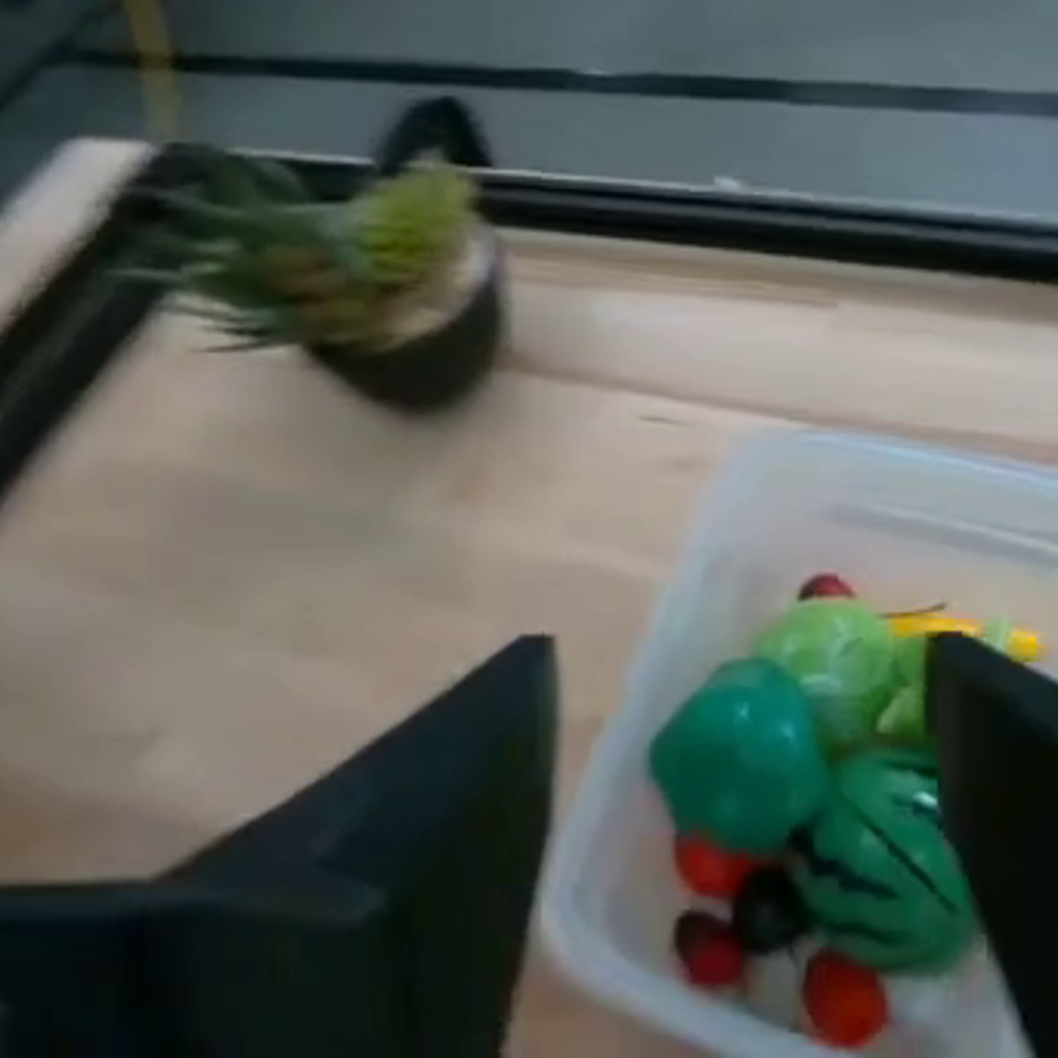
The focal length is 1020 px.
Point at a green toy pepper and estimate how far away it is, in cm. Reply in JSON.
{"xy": [740, 768], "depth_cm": 26.9}
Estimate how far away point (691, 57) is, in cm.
195.0
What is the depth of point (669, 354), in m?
0.471
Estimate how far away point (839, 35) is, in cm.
190.1
